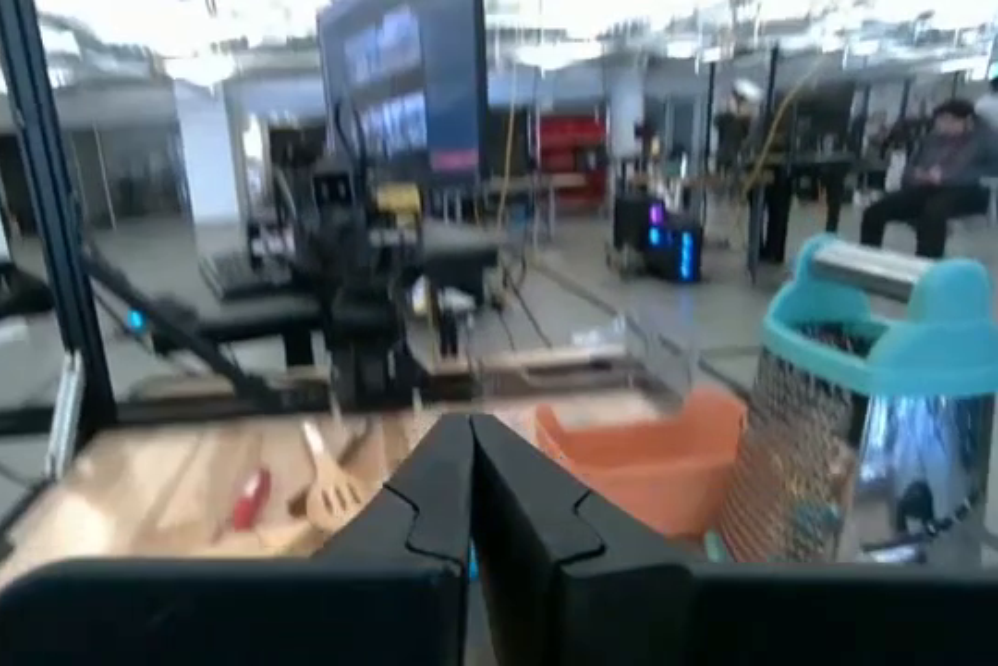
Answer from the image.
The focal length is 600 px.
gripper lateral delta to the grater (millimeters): 238 to the right
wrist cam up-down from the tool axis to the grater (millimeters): 138 down
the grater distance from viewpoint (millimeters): 332
